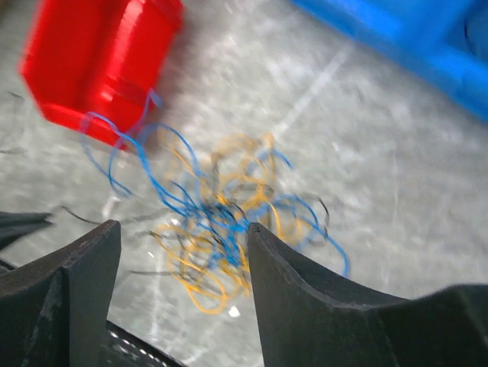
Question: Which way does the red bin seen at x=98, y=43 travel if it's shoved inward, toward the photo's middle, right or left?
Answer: right

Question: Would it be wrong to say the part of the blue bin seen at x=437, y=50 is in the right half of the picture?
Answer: no

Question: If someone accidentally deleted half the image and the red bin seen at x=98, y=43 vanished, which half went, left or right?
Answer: left

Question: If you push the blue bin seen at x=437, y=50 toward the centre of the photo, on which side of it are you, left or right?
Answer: right

